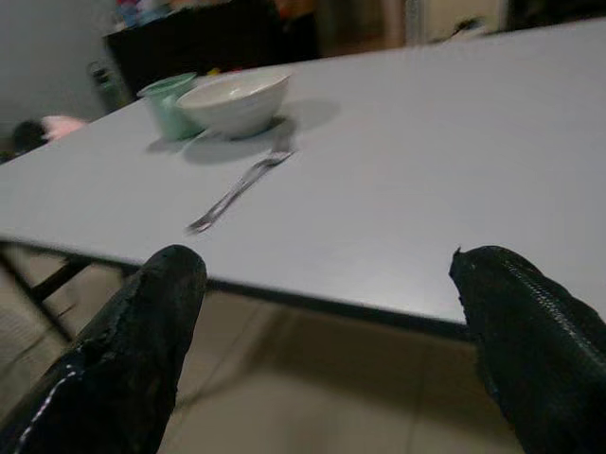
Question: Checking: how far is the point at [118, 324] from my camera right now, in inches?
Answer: 2.6 in

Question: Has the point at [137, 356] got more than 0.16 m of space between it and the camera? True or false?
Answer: false

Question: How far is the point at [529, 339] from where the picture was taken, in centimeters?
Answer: 7.0 cm

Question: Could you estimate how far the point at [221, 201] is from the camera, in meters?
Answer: 0.368 m

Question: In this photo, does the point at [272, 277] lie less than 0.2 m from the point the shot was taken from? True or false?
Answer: false

